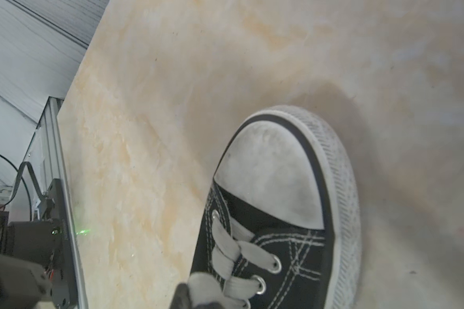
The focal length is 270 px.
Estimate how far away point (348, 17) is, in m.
0.16
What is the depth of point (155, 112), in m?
0.29
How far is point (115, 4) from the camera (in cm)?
43.1
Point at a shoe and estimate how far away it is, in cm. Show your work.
Position in the image: (277, 248)
Endpoints: (202, 218), (360, 250)
Size in the image = √((360 - 202)² + (250 - 218)²) = 161 px
True size ≈ 8.6 cm
Distance from the camera = focal length · true size / size in the image = 270 · 8.6 / 161 = 14.4 cm
